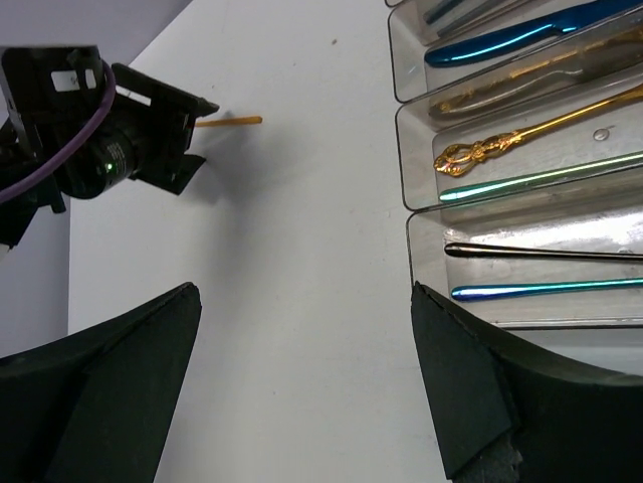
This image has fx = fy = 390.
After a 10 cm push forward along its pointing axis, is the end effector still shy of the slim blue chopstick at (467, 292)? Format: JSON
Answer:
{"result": false}
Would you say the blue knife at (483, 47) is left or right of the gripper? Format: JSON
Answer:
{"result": "right"}
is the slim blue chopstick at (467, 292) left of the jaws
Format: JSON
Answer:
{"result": false}
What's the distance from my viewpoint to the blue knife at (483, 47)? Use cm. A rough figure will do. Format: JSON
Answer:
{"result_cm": 30}
